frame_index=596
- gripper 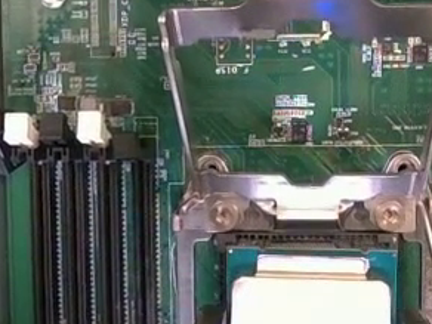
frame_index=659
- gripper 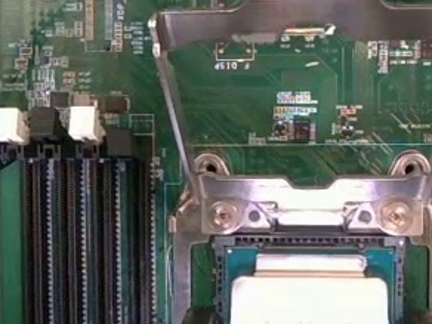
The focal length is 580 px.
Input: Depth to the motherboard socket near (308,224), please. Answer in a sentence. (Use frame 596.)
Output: Looking through the camera, the motherboard socket near (308,224) is about 16.4cm away.
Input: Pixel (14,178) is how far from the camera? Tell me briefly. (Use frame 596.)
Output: The estimated depth of pixel (14,178) from the camera is 17.9cm.
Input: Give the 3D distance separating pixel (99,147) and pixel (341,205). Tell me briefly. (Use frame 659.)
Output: From pixel (99,147) to pixel (341,205) it is 6.6cm.
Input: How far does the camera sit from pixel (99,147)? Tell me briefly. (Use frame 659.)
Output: The range from the camera to pixel (99,147) is 15.7cm.
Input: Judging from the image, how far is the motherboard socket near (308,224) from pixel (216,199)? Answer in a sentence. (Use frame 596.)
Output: The vector from the motherboard socket near (308,224) to pixel (216,199) has a length of 2.7cm.
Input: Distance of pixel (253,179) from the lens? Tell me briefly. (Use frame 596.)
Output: The picture puts pixel (253,179) at a depth of 16.6cm.
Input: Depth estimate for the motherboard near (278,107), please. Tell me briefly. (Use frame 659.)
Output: The motherboard near (278,107) sits 16.2cm from the camera.
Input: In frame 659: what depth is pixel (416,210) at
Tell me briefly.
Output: The picture puts pixel (416,210) at a depth of 15.2cm.
